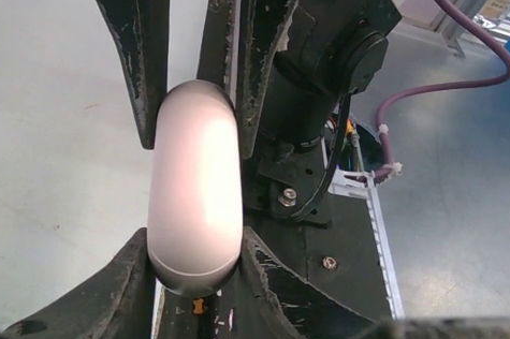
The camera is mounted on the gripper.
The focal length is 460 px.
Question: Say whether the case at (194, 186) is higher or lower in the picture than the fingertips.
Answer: higher

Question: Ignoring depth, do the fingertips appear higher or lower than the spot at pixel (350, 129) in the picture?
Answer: lower

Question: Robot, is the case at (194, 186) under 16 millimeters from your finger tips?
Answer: no

